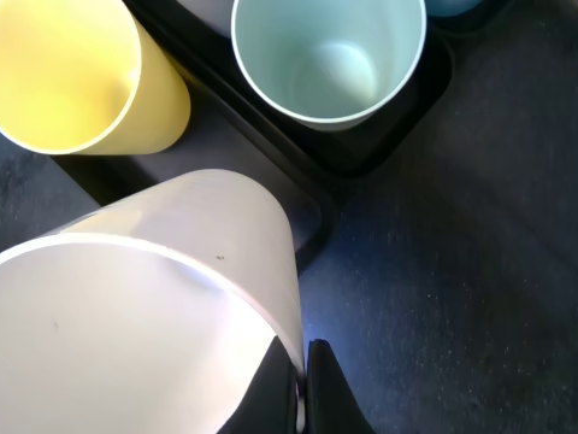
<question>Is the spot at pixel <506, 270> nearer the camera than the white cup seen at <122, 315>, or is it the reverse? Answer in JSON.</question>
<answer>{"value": "white cup seen at <122, 315>"}</answer>
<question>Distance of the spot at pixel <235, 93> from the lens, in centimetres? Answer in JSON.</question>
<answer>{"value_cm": 24.6}</answer>
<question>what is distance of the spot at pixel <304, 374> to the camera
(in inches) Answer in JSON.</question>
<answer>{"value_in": 3.2}</answer>
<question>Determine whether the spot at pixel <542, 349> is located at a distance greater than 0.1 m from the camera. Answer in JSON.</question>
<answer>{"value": true}</answer>
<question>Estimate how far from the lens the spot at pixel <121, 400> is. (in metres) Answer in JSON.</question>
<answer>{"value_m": 0.111}</answer>
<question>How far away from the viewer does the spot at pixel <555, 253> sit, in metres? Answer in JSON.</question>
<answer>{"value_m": 0.228}</answer>
